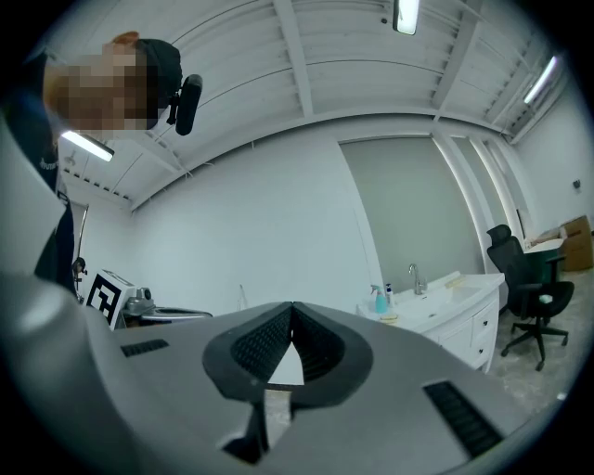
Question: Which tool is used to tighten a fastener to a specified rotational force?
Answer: A torque wrench

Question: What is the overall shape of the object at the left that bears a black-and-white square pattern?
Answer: Box-shaped

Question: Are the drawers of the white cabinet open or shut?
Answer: Shut

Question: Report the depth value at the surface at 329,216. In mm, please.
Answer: 1157 millimeters.

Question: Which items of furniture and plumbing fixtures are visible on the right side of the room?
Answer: An office chair, a white cabinet, a sink basin, a faucet and a desk

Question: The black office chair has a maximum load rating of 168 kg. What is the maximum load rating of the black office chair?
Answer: 168 kg

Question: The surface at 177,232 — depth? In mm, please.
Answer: 1470 millimeters.

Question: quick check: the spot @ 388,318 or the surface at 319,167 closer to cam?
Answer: The spot @ 388,318.

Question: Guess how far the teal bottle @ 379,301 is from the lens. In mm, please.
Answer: 826 millimeters.

